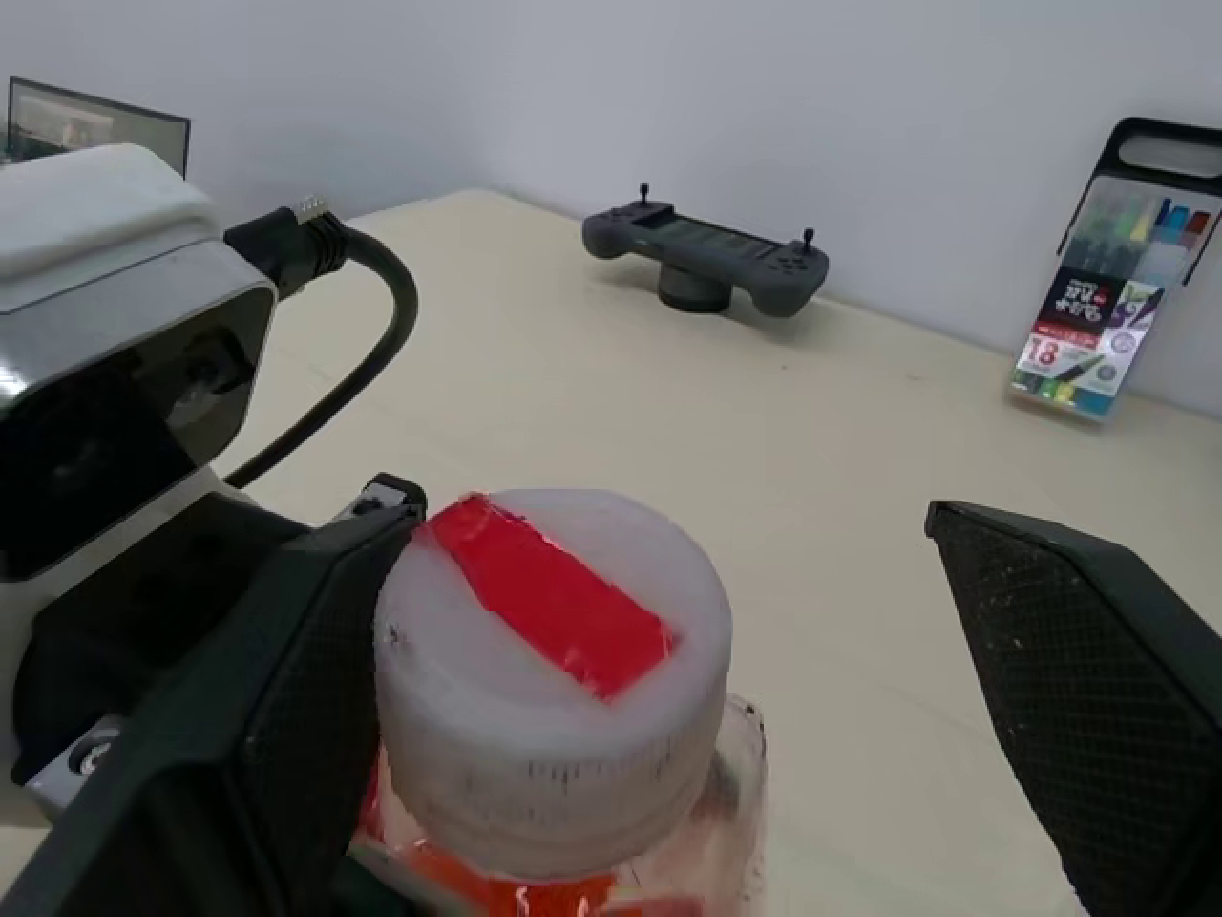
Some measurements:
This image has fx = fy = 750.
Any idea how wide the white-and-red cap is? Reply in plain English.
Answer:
I'd say 1.4 inches.
